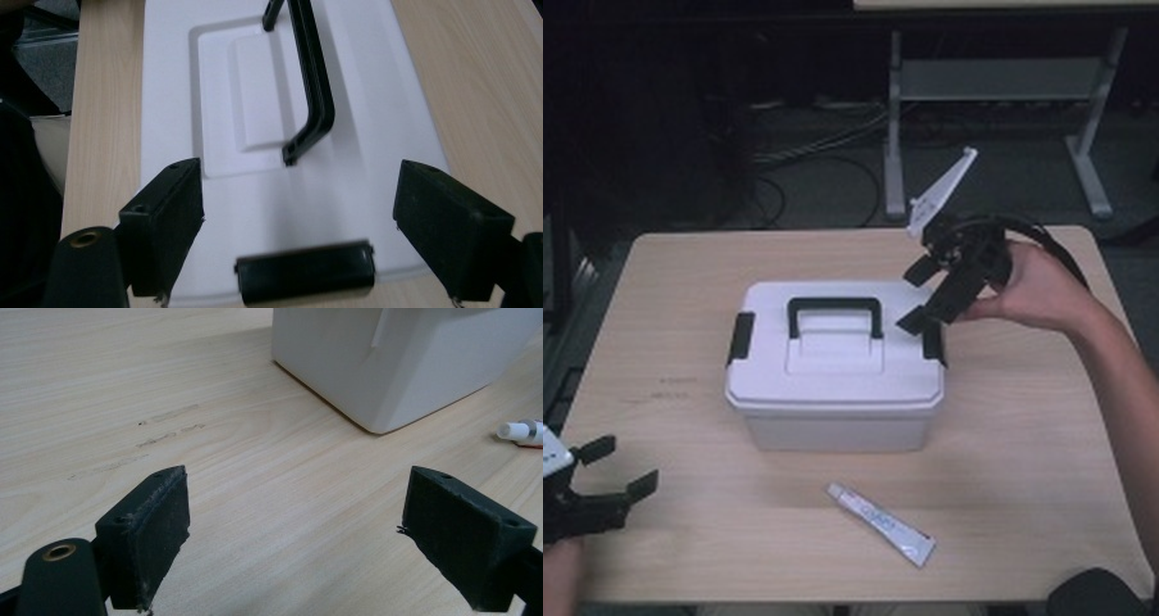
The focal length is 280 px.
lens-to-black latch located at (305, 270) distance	0.140 m
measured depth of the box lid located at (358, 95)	0.169 m
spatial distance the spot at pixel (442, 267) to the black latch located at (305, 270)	0.077 m
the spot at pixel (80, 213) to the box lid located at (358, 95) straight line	0.314 m
